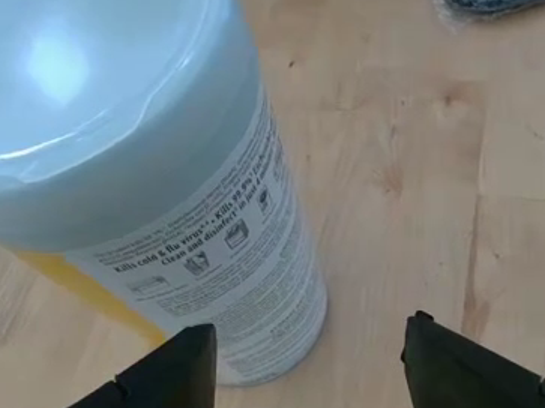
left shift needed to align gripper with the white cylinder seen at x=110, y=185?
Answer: yes
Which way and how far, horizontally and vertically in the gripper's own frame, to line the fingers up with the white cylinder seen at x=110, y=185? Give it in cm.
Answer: left 4.7 / up 3.0
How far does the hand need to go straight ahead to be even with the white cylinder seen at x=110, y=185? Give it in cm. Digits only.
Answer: 2.0
